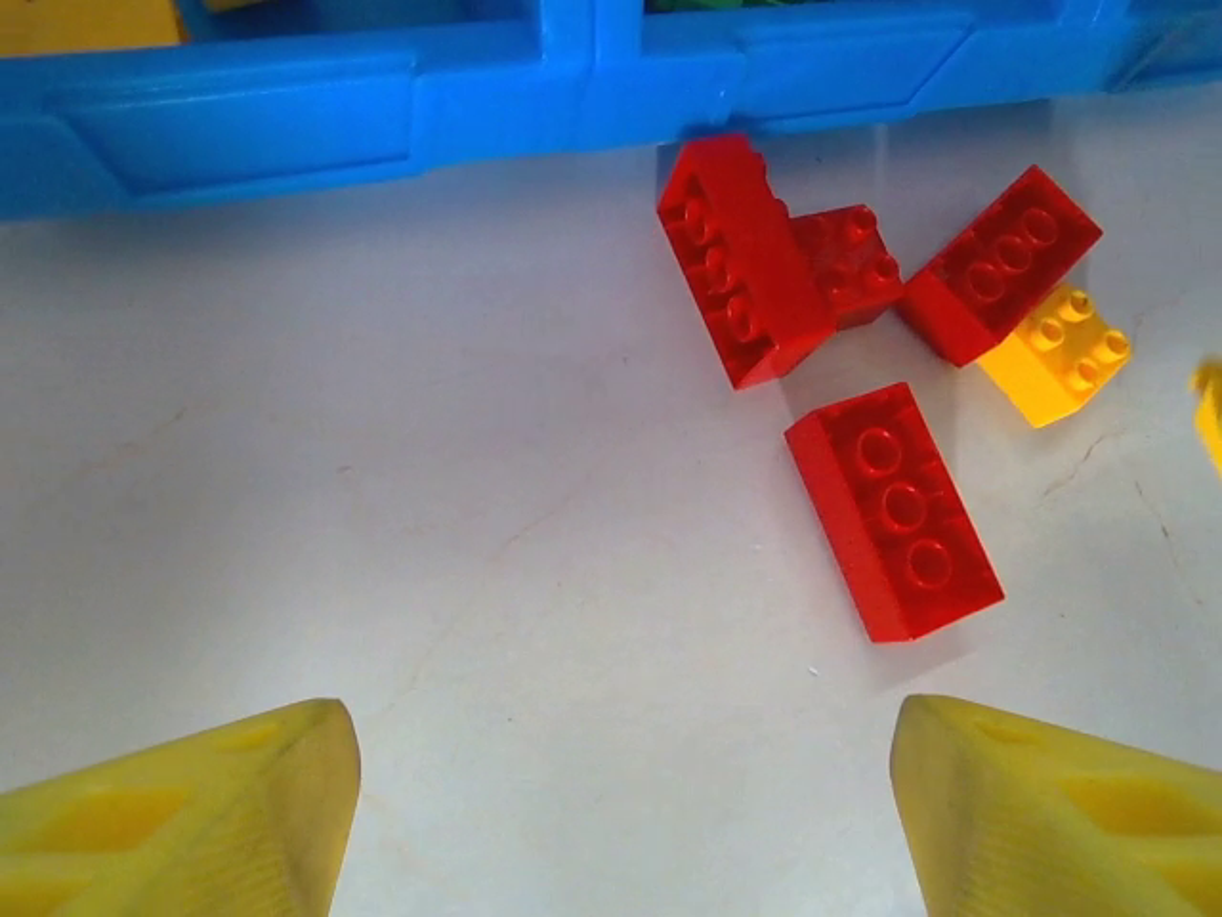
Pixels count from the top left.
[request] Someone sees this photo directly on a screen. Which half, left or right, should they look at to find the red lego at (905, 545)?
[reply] right
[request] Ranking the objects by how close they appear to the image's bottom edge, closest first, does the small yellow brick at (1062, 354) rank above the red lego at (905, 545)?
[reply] no
